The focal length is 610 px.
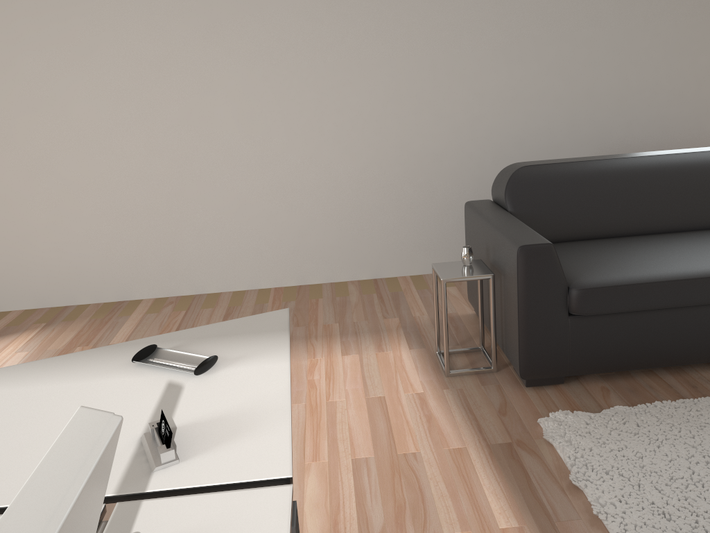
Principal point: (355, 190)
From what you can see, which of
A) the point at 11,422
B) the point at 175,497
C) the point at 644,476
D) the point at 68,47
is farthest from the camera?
the point at 68,47

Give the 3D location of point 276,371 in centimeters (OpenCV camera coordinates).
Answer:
(-19, 43, 147)

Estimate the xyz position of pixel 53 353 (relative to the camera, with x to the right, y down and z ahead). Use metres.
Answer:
(-1.65, 0.89, 3.33)

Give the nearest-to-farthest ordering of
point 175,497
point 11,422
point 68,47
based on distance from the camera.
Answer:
point 175,497 < point 11,422 < point 68,47

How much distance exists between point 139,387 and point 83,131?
283cm

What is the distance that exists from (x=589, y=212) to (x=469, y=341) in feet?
2.93

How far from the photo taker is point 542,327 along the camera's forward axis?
254cm

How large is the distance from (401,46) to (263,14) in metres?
0.89

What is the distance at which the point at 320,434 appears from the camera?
7.87 ft

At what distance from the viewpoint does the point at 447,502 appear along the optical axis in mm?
1977

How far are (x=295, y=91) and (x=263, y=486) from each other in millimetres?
3052

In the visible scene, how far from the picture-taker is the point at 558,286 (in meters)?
2.51

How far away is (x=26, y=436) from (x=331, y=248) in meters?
2.89

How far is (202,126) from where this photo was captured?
3.90 m

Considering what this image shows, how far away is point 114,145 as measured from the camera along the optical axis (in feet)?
12.7

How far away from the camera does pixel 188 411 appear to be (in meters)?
1.32

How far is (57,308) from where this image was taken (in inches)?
158

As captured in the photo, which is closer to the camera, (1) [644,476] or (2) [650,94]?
(1) [644,476]

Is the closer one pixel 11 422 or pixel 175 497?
pixel 175 497

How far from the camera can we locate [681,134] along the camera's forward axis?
4.11 m

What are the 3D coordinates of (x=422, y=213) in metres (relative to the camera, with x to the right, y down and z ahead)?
(0.45, 0.15, 4.10)

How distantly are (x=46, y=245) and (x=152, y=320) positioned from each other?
939mm

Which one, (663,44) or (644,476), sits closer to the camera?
(644,476)
